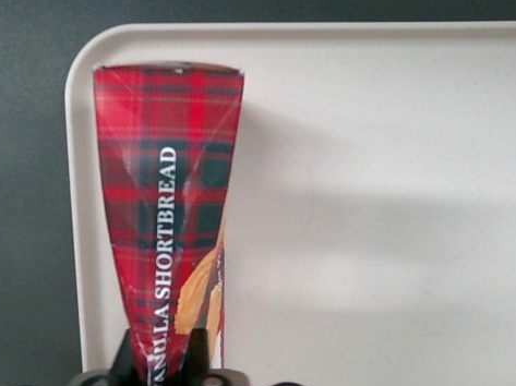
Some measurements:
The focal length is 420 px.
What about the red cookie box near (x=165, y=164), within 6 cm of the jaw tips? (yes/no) No
